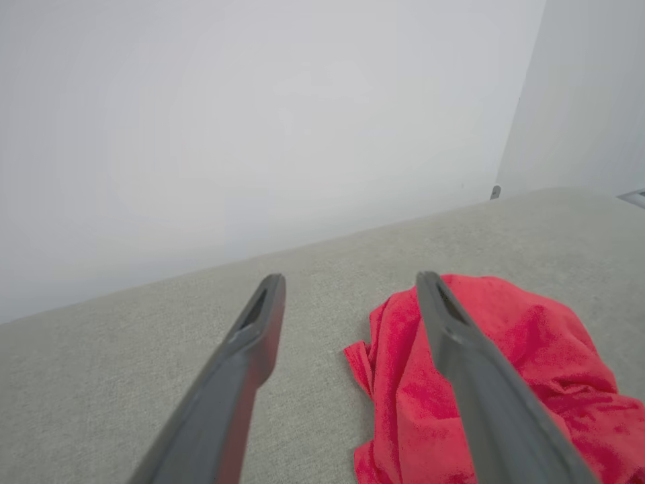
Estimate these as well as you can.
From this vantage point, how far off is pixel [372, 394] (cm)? Its depth is about 25.9 cm.
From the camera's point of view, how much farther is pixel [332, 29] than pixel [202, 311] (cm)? by 9.4 cm
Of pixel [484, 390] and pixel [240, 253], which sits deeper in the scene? I'd go with pixel [240, 253].
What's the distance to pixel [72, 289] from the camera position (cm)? It's roughly 50.6 cm from the lens.
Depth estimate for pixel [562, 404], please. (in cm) Roughly 18.6 cm.
